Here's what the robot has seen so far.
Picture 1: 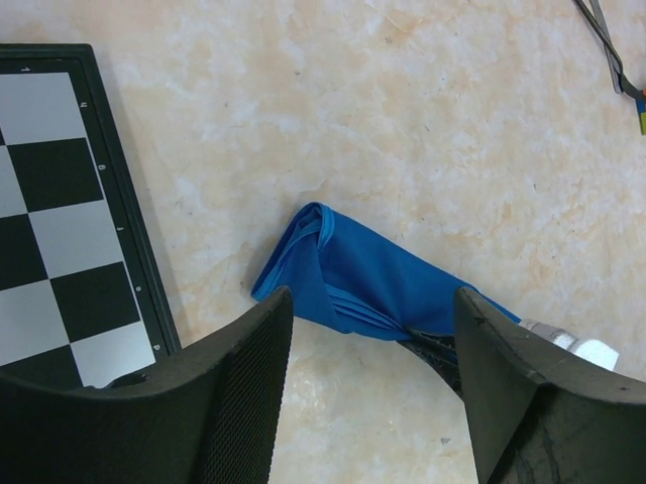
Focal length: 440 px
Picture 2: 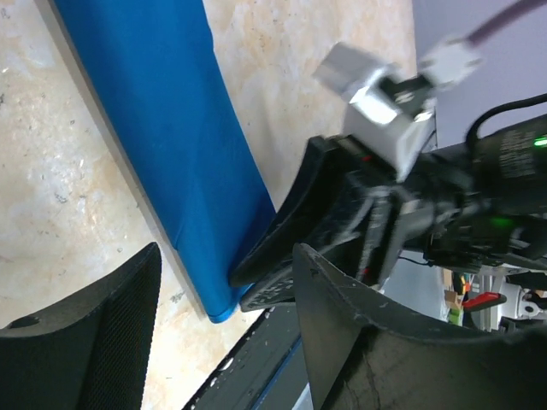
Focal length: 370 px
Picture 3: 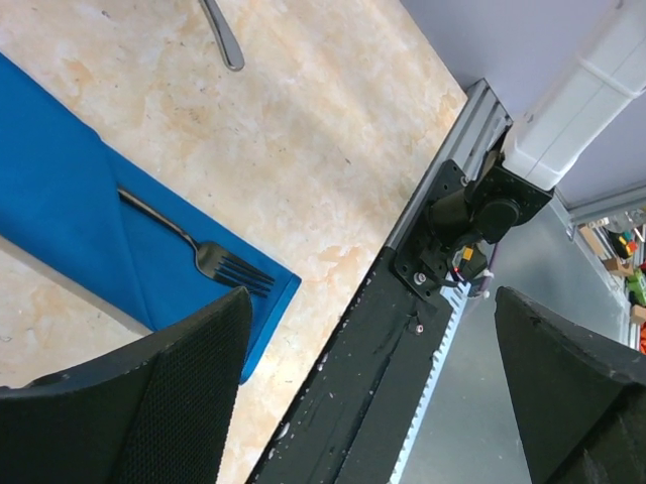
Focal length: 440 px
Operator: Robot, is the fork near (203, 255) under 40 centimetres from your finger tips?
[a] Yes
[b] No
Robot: [a]
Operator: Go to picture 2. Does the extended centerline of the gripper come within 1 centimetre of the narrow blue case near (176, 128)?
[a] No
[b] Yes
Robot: [a]
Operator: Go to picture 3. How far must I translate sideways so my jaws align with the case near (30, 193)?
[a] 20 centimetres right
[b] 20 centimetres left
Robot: [b]
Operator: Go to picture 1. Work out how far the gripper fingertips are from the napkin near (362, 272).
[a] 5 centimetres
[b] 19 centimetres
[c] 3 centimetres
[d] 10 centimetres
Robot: [b]
